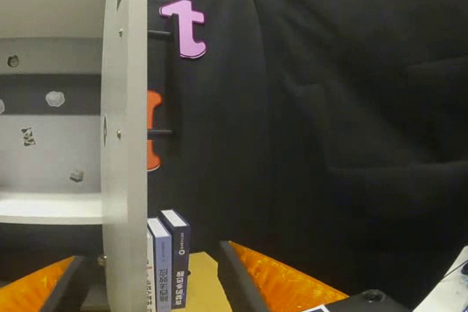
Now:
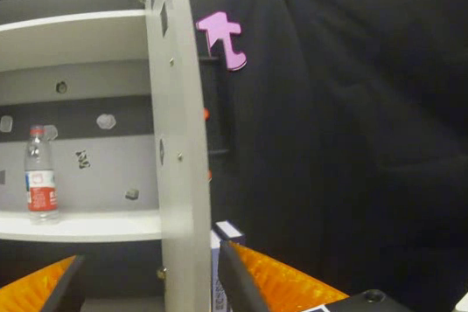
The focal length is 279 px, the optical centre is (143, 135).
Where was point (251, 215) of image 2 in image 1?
[196, 205]
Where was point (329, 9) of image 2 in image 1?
[296, 8]
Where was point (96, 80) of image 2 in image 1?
[48, 57]
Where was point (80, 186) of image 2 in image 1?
[23, 165]
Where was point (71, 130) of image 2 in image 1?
[19, 106]
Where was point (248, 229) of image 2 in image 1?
[193, 219]
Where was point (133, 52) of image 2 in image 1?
[89, 30]
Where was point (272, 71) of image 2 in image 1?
[230, 63]
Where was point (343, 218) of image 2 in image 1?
[289, 214]
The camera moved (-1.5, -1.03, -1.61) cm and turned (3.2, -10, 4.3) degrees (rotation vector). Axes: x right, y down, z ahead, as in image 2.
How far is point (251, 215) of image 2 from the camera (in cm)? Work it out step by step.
Same point in image 1: (196, 205)
Lens distortion: too large to triangulate
Estimated depth ≈ 93.9 cm
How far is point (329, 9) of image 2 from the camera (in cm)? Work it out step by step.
Same point in image 1: (296, 8)
Lens distortion: too large to triangulate
Estimated depth ≈ 85.5 cm
